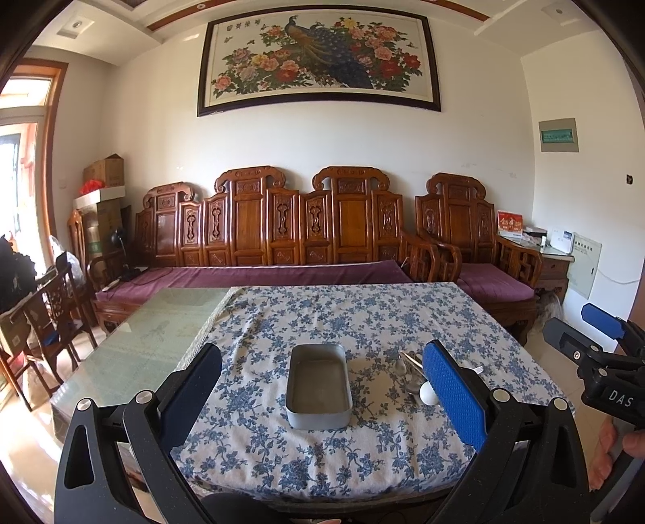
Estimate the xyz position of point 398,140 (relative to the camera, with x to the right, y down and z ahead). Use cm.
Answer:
(54.1, -95.3, 151.7)

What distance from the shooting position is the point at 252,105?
142.1 cm

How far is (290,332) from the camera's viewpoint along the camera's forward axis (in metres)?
0.716

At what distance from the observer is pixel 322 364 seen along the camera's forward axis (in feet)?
1.899

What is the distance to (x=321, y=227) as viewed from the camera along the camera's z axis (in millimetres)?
1635

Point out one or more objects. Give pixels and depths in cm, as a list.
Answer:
- table [137,355]: 55.9 cm
- empty metal tin [319,391]: 49.5 cm

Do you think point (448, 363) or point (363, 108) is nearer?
point (448, 363)

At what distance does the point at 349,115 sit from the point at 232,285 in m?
1.369

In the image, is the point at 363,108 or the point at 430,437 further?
the point at 363,108

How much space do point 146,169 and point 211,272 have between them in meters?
1.127

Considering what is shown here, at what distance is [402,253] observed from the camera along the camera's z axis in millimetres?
1606

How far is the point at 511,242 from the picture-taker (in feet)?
4.632

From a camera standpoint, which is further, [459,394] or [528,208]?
[528,208]

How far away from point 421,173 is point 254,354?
1.621 meters

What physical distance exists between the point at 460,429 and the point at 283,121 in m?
1.839

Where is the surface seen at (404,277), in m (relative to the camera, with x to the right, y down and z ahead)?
(0.477, 0.016, 1.377)

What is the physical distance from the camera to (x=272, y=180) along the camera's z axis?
1.596 meters

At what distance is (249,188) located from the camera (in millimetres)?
1600
